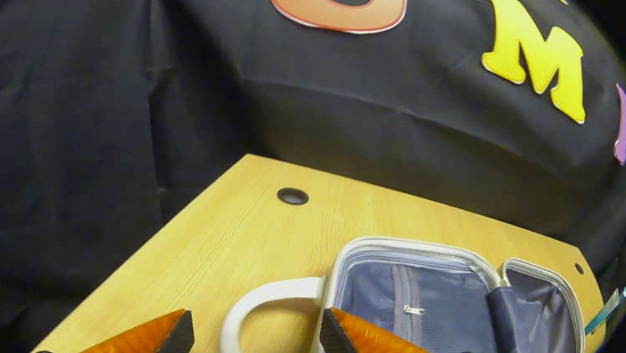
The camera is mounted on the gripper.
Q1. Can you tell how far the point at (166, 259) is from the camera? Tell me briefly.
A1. The point at (166, 259) sits 21.8 centimeters from the camera.

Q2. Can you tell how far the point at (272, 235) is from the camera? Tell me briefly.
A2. The point at (272, 235) sits 30.0 centimeters from the camera.

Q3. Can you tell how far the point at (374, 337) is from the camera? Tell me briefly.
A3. The point at (374, 337) sits 10.3 centimeters from the camera.

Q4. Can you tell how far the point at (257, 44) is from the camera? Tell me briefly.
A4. The point at (257, 44) sits 42.9 centimeters from the camera.

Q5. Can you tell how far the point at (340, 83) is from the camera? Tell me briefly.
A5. The point at (340, 83) sits 44.6 centimeters from the camera.

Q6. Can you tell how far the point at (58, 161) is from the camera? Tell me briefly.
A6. The point at (58, 161) sits 31.9 centimeters from the camera.

